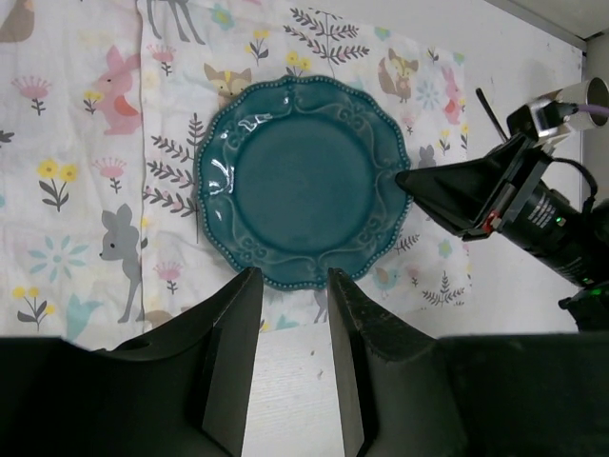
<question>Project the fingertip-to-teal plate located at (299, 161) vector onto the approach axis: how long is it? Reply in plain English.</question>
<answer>The teal plate lies ahead of the gripper tips, along the gripper axis, by 20.5 cm.</answer>
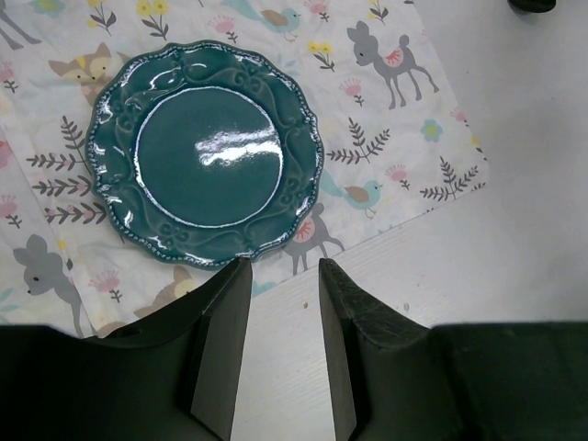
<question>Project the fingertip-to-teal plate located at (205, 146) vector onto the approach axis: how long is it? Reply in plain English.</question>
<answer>The teal plate lies ahead of the gripper tips, along the gripper axis, by 18.2 cm.</answer>
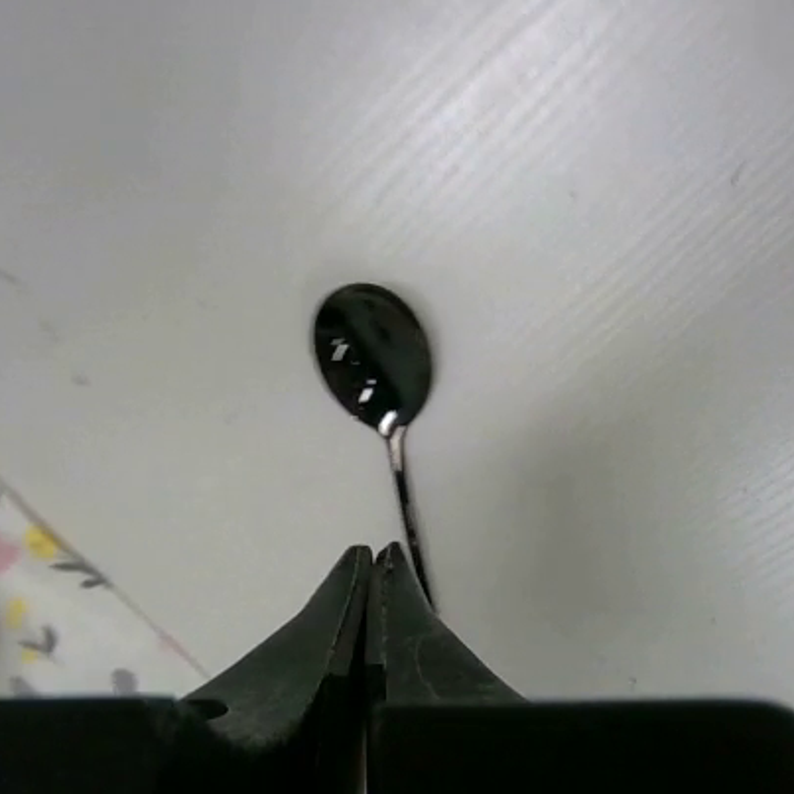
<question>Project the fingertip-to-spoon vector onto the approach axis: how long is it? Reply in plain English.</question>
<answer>The spoon lies ahead of the gripper tips, along the gripper axis, by 11.0 cm.</answer>
